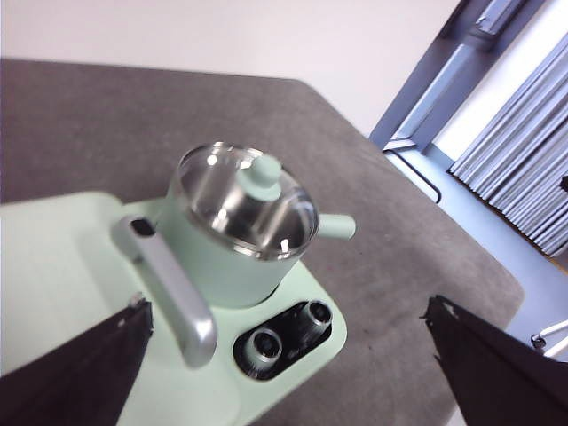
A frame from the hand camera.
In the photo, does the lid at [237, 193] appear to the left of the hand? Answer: yes
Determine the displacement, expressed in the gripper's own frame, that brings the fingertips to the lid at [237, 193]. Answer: 2.1 inches to the left, then 1.9 inches down, then 10.6 inches forward
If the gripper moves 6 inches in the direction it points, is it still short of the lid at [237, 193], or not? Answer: yes
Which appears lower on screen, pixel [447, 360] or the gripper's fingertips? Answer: pixel [447, 360]
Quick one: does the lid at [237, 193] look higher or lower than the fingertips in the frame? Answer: higher
